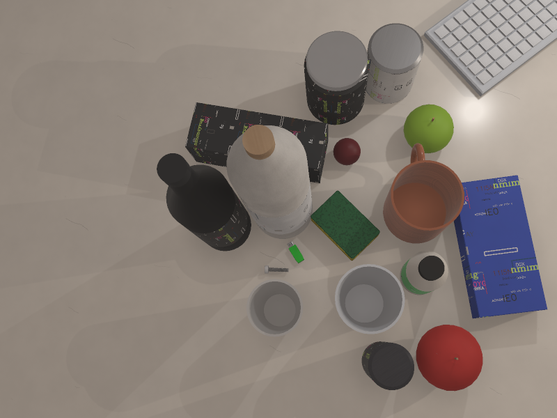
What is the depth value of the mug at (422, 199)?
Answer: Roughly 826 millimeters from the viewpoint.
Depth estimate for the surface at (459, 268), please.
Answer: I'd estimate 805 millimeters.
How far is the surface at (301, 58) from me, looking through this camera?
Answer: About 894 millimeters.
